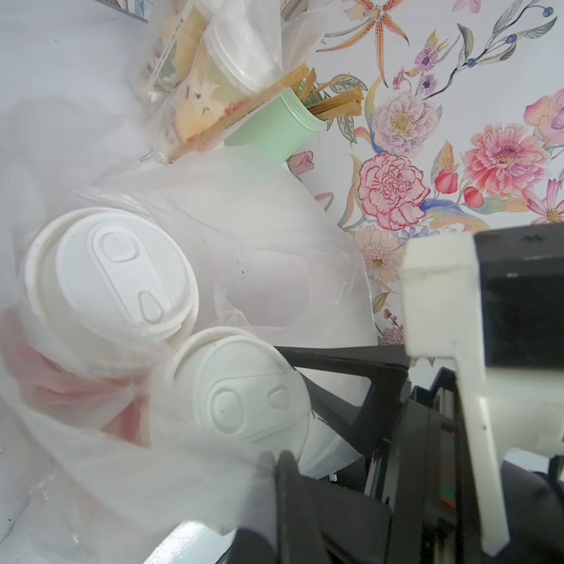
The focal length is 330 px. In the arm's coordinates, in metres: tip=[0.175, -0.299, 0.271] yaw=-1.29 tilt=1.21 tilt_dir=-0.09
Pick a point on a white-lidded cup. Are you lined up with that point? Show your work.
White-lidded cup: pixel (108, 275)
Going straight down, the gripper lands at: (45, 503)
Gap right in the image ≈ -0.045 m (as if seen from straight overhead; perspective puts the point's pixel right of the landing spot)
Gap up in the image ≈ 0.078 m
Image right, in the arm's axes = (cos(yaw), sin(yaw)) = (cos(-1.29), sin(-1.29)) = (0.277, -0.961)
Image up, in the arm's axes = (-sin(yaw), cos(yaw)) = (0.961, 0.277)
Move = gap right × image right + gap up × image up = -0.045 × (0.277, -0.961) + 0.078 × (0.961, 0.277) = (0.062, 0.065) m
New position = tip + move = (0.175, -0.299) + (0.062, 0.065) = (0.237, -0.234) m
Length of the move = √(0.062² + 0.065²) = 0.090 m
Lined up (within 0.02 m)? 0.090 ≥ 0.02, so no
